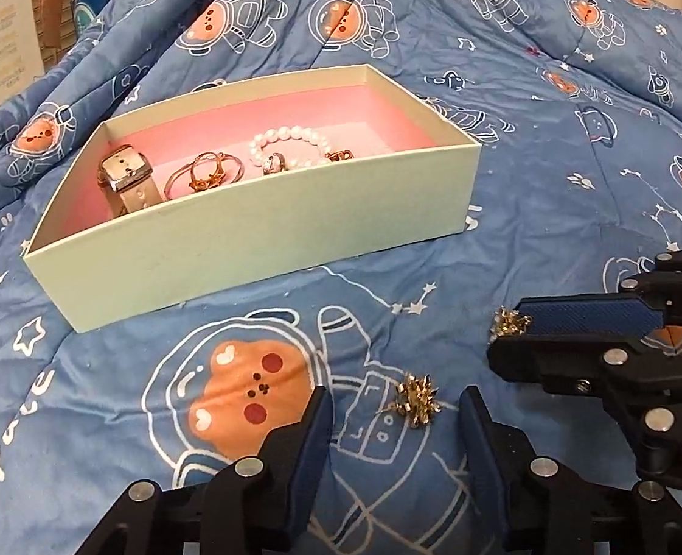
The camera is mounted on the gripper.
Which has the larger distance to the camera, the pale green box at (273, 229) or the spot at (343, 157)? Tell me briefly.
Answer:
The more distant is the spot at (343, 157).
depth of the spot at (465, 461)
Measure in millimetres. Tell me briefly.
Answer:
Estimated at 98mm.
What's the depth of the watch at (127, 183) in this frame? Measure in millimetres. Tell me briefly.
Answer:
133mm from the camera.
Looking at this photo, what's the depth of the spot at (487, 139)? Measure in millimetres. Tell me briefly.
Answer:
Its depth is about 249mm.
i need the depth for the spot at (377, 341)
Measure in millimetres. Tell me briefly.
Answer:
Estimated at 131mm.
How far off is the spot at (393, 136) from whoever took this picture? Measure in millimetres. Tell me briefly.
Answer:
It's 226mm away.
